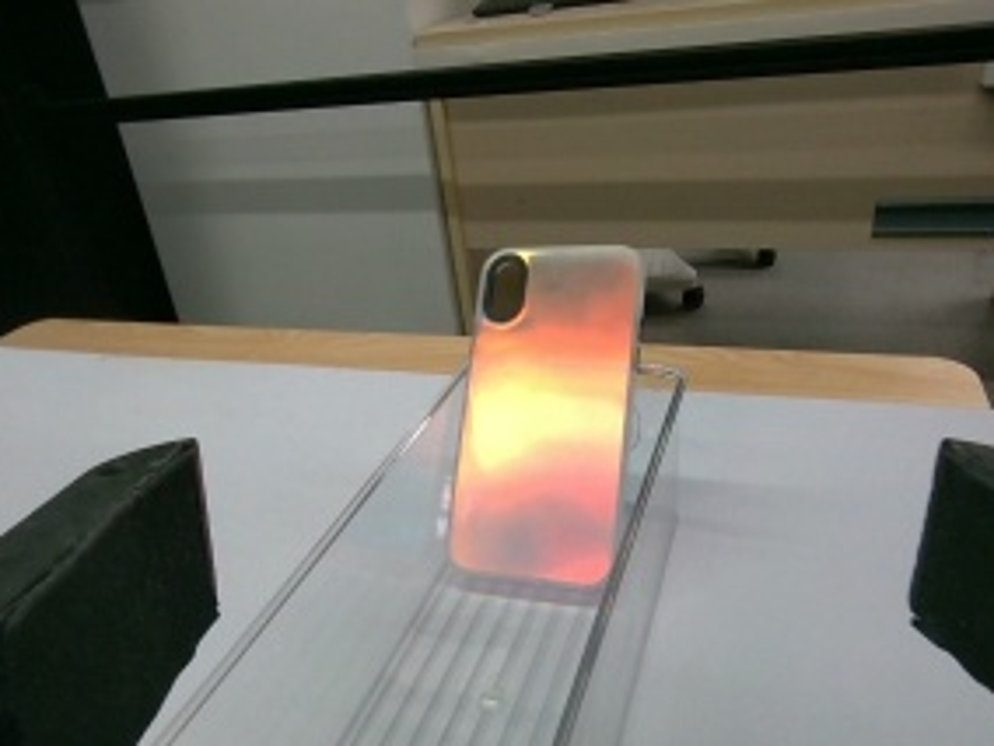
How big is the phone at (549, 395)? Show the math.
True size ≈ 14.3 cm
Opposite edges: (526, 580), (568, 250)
Size in the image = √((568 - 526)² + (580 - 250)²) = 333 px
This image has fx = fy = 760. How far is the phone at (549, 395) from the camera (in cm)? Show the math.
Depth = focal length × true size / size in the image = 760 × 14.3 / 333 = 32.6 cm
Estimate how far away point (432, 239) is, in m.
1.580
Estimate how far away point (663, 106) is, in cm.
131.3
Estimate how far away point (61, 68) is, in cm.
142.2
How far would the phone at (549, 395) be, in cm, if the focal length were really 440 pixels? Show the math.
Depth = focal length × true size / size in the image = 440 × 14.3 / 333 = 18.9 cm
